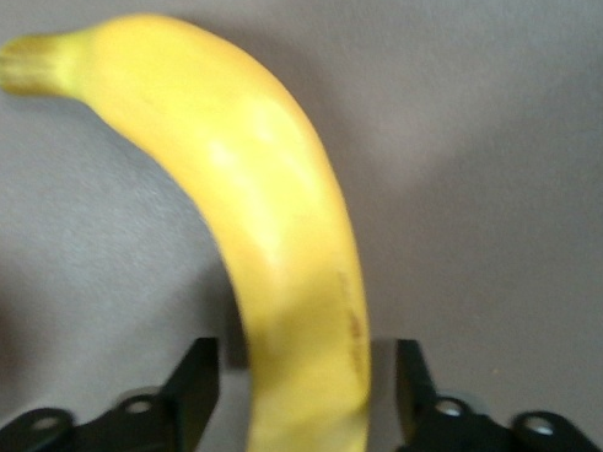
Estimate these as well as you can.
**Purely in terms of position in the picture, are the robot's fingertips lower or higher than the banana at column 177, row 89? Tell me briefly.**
The robot's fingertips are lower in the picture.

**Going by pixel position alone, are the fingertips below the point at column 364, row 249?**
Yes.

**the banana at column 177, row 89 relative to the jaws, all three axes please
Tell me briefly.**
Should be 0.028 meters left, 0.093 meters up and 0.040 meters back.

